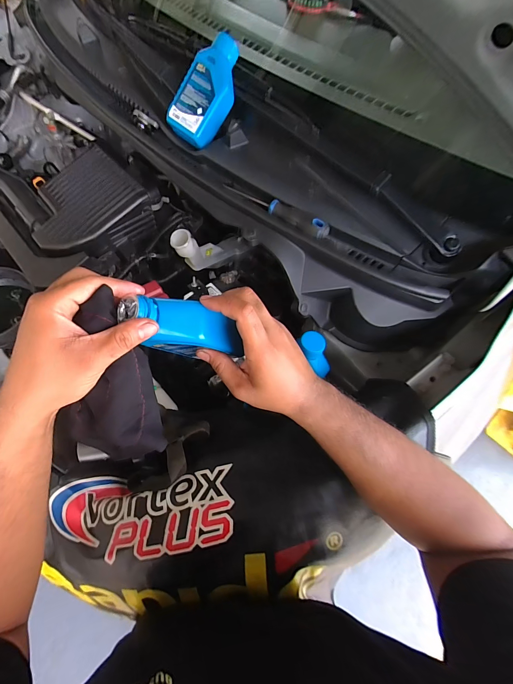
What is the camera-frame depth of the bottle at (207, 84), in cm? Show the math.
Edge pixels: (235, 40), (183, 140)
True size across the line of sight ≈ 17.9 cm
Apparent size = √((235 - 183)² + (140 - 40)²) = 113 px
Focal length ≈ 300 px
Depth = focal length × true size / apparent size = 300 × 17.9 / 113 = 47.5 cm
